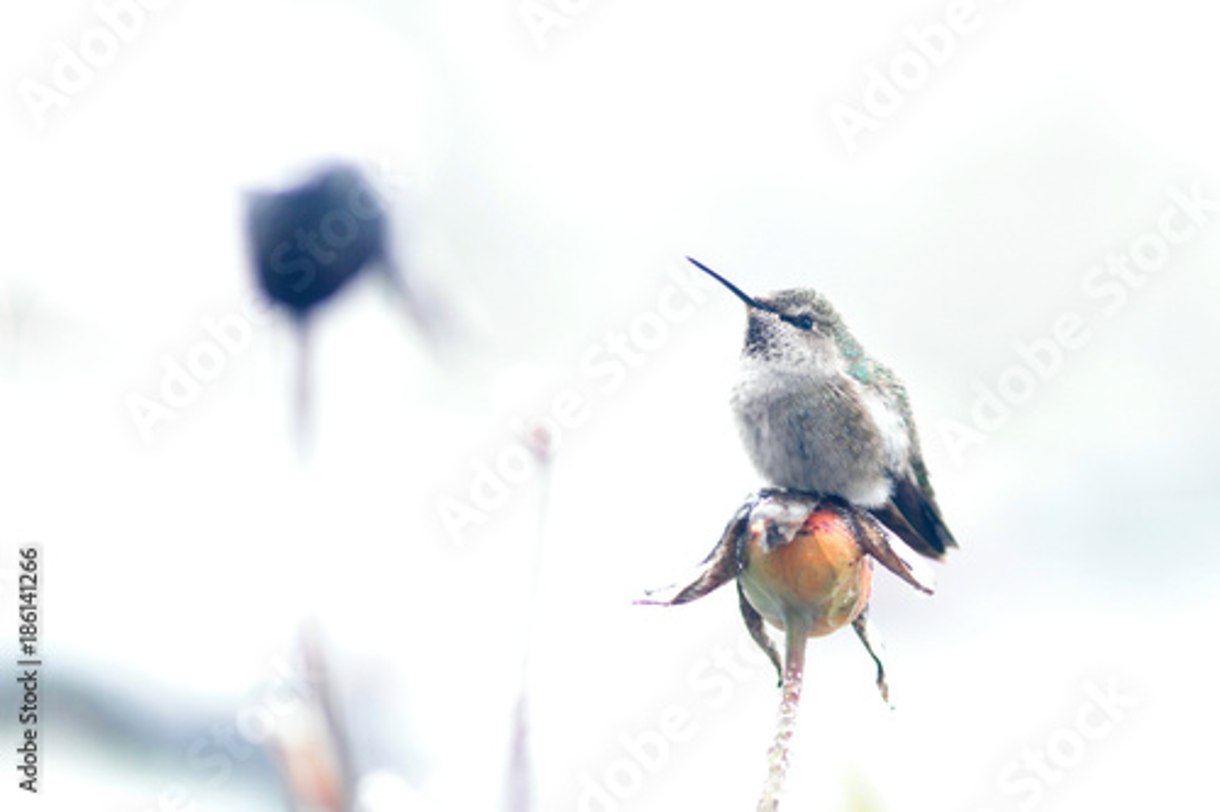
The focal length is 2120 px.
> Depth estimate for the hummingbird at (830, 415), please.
0.490m
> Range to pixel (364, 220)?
0.516m
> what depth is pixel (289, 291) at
0.477m
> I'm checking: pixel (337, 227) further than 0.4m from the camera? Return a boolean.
true
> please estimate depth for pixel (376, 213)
0.519m
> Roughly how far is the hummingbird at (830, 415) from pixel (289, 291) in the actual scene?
0.127m
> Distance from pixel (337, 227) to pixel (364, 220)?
0.011m
